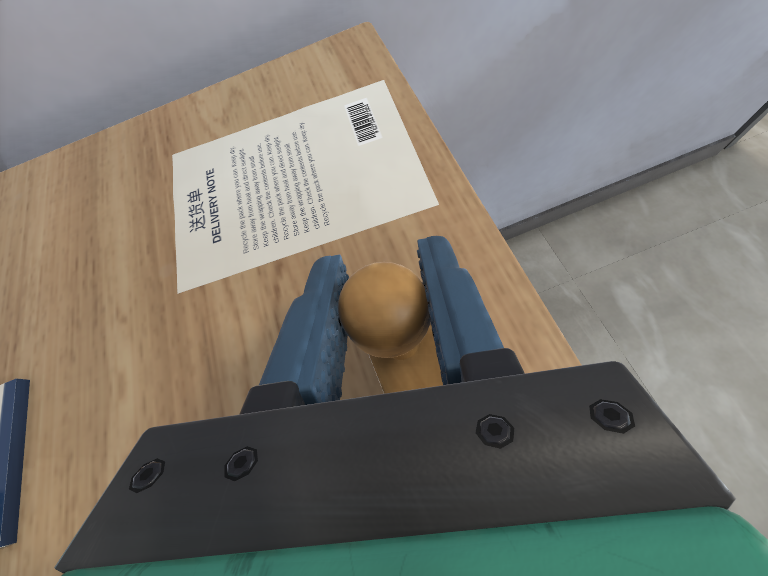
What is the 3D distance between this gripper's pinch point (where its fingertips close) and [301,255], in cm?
14.4

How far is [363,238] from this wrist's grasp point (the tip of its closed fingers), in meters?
0.13

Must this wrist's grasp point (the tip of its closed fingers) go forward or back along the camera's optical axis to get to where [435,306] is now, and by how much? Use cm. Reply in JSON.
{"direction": "back", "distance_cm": 4.0}

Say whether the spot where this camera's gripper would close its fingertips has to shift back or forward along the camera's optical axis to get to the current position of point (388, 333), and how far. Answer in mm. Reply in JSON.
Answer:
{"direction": "back", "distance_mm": 33}

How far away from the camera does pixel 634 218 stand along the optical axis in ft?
3.32

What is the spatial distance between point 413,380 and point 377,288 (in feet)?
0.20

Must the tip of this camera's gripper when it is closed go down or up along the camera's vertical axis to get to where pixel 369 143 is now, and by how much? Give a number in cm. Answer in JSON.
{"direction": "up", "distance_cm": 11.4}

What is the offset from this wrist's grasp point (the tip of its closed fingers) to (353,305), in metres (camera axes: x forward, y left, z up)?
(-0.030, 0.008, -0.012)

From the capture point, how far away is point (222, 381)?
0.22 meters

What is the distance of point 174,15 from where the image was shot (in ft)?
1.06

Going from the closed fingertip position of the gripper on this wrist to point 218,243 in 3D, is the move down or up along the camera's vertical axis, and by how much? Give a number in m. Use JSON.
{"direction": "up", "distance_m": 0.028}

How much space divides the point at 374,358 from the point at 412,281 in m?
0.06

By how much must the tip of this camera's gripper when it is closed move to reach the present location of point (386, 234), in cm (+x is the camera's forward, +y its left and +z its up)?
(12.4, -0.2, 3.2)

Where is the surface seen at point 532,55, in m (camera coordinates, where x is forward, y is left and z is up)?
(0.505, -0.225, 0.353)

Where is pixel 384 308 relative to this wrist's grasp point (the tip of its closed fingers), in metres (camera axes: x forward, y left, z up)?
(-0.033, 0.000, -0.013)

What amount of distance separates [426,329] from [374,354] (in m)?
0.02

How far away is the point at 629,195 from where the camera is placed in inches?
41.06

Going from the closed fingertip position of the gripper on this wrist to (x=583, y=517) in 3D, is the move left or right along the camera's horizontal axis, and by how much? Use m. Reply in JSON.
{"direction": "right", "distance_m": 0.021}

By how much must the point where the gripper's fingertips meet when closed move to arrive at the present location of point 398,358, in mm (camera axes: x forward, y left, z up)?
(16, -6, -36)

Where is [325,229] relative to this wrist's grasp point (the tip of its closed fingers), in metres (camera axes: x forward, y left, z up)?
(0.134, 0.045, 0.038)
